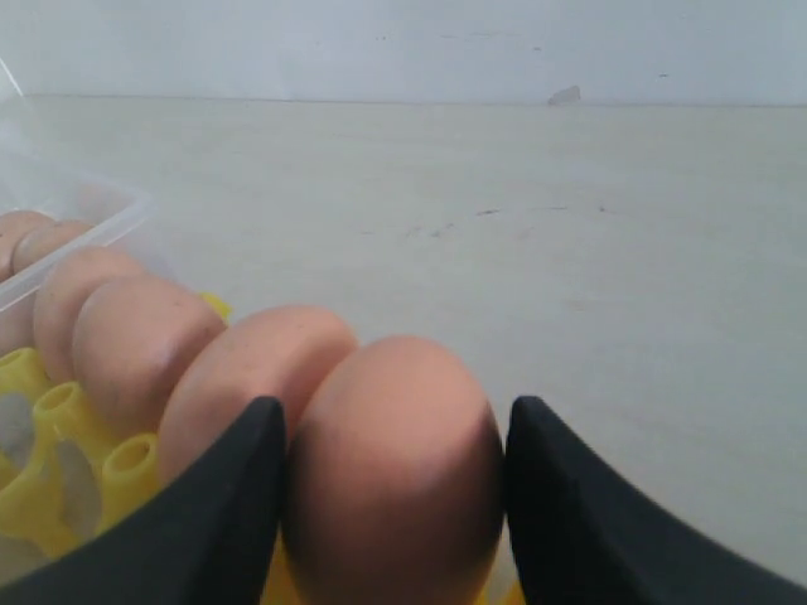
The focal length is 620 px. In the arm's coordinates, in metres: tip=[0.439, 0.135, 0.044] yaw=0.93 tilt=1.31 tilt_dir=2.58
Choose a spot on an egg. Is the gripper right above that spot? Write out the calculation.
Egg: pixel (394, 516)
Going straight down, the gripper lands at: (398, 441)
Error right in the image: about 0.002 m
Error up in the image: about -0.023 m
Image right, in the arm's axes = (cos(yaw), sin(yaw)) = (cos(0.93), sin(0.93)) = (0.598, 0.802)
Image up, in the arm's axes = (-sin(yaw), cos(yaw)) = (-0.802, 0.598)
Move = error right * image right + error up * image up = 0.002 * (0.598, 0.802) + (-0.023) * (-0.802, 0.598) = (0.020, -0.012) m
New position = tip + move = (0.439, 0.135) + (0.020, -0.012) = (0.459, 0.123) m
Length of the move = sqrt(0.020^2 + (-0.012)^2) = 0.023 m
Lined up (within 0.02 m)? 0.023 >= 0.02, so no
